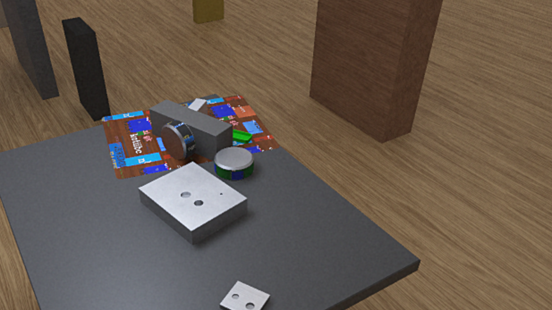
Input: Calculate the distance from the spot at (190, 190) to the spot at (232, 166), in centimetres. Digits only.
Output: 11.5
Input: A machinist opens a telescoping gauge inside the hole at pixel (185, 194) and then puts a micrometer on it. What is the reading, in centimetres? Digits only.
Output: 2.0
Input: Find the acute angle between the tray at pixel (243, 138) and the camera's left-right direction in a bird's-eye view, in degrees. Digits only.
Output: 21
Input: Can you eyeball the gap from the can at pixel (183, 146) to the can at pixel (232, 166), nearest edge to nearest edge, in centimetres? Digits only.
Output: 4.8
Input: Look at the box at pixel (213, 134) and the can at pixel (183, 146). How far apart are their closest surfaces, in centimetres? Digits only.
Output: 0.8
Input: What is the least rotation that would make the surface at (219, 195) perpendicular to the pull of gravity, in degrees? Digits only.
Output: 0
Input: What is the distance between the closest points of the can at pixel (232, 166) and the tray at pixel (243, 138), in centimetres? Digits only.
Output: 6.6
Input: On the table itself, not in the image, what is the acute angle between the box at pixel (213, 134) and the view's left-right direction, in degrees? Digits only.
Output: 34
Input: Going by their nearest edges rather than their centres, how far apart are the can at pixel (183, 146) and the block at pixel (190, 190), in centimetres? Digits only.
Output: 3.7
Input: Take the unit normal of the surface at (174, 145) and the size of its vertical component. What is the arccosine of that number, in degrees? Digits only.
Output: 90
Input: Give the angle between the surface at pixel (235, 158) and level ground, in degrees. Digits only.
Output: 0
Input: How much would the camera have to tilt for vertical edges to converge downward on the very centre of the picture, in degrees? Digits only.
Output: 56
